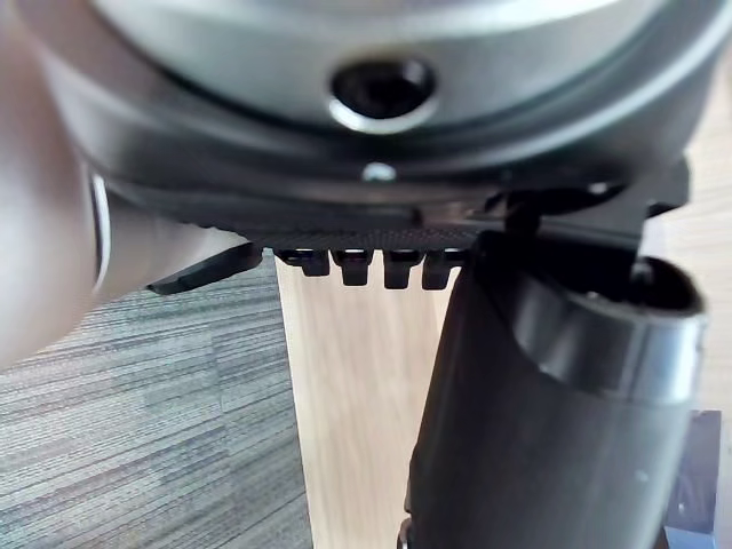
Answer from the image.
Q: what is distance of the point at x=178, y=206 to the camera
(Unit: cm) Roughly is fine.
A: 7
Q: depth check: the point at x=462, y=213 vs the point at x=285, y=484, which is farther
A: point at x=285, y=484
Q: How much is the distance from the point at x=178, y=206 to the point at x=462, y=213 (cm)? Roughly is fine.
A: 6
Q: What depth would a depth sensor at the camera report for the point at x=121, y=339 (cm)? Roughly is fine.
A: 43
